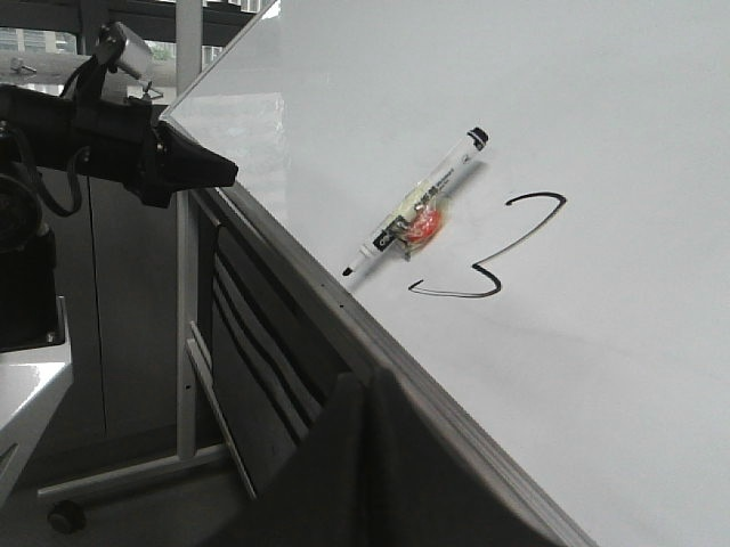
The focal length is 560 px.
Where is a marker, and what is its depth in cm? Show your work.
Pixel: (460, 156)
Endpoints: (346, 275), (484, 132)
Span in pixels = √((484 − 346)² + (275 − 132)²) = 199 px
Real span ≈ 13.6 cm
Depth = focal length × real span / span in pixels = 560 × 13.6 / 199 = 38.3 cm
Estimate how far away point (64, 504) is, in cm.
118.1
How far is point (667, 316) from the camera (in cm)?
26.7
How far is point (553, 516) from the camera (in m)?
0.247
